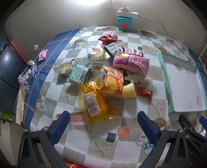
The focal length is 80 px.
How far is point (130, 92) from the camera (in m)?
0.175
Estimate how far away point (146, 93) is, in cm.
18.6
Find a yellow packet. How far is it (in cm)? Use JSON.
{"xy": [95, 102], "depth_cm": 16.7}
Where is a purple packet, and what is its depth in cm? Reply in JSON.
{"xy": [131, 63], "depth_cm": 18.2}
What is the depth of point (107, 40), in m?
0.284
